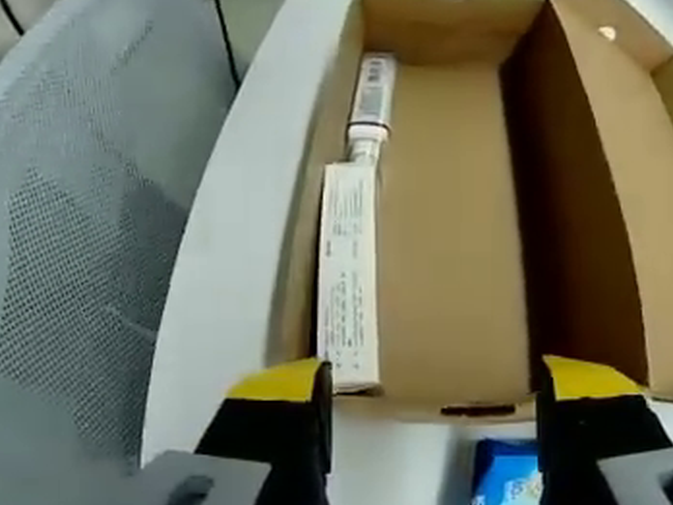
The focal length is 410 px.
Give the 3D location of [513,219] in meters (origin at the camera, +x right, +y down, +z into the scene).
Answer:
(0.119, -0.021, 0.256)

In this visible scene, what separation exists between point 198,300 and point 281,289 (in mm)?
60

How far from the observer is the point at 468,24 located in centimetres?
27.6

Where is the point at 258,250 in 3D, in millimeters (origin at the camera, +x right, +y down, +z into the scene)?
(-54, 0, 277)

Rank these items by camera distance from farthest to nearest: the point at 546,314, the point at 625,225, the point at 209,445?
the point at 546,314 > the point at 625,225 > the point at 209,445

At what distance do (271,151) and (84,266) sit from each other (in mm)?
170

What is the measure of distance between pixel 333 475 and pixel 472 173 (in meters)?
0.222

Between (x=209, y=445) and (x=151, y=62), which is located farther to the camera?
(x=151, y=62)

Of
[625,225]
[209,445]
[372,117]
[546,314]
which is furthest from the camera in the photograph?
[372,117]

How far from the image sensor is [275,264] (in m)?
0.271

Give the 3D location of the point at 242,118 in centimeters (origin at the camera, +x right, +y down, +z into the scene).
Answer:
(-8.3, -10.9, 32.9)

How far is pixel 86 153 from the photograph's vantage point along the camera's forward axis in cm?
25.1

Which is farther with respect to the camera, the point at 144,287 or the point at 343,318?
the point at 144,287

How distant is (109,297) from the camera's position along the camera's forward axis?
0.867ft

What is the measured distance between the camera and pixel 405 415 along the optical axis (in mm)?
148

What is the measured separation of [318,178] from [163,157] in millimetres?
169

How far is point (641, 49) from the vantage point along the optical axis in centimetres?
25.7

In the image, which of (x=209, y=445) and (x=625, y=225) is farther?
(x=625, y=225)

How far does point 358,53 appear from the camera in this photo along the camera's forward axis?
11.35 inches

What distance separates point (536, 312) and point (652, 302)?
0.087 m

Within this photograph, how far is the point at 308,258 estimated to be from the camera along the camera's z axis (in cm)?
19.7

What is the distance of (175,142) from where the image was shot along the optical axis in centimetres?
31.5

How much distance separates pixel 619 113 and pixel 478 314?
162mm
